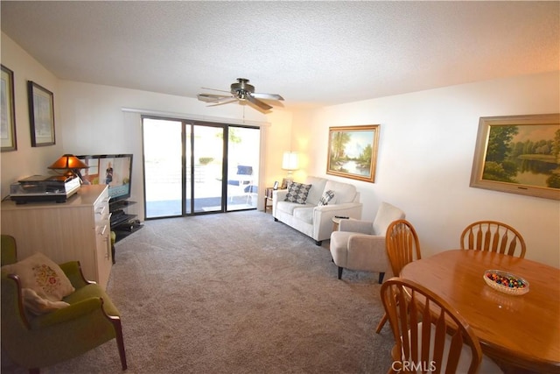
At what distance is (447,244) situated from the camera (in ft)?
10.8

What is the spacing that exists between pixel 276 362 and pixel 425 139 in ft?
10.6

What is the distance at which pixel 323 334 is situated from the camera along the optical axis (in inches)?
84.5

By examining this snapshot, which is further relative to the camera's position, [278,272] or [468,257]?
[278,272]

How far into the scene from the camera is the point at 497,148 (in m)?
2.81

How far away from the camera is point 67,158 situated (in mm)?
2975

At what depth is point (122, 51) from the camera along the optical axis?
2502mm

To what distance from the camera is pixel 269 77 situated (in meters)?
3.15

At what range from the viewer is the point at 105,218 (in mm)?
2760

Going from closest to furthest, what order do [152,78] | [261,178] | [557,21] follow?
[557,21] < [152,78] < [261,178]

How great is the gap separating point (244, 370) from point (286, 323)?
576 millimetres

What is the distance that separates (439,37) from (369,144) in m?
2.47

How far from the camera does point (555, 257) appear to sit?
8.23ft

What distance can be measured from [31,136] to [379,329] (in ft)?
13.0

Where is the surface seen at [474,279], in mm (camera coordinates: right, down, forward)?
(1254, 598, 1658)

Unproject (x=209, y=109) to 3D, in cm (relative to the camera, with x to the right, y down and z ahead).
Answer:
(-139, -152, 508)

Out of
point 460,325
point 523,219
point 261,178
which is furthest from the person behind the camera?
point 261,178

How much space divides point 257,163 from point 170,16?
419cm

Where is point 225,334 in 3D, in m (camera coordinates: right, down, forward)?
(-0.44, 1.20, 2.09)

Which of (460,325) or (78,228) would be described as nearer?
(460,325)

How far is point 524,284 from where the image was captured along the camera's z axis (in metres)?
1.55

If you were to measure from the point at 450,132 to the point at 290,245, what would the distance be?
8.63 feet

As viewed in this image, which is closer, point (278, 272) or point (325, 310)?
point (325, 310)
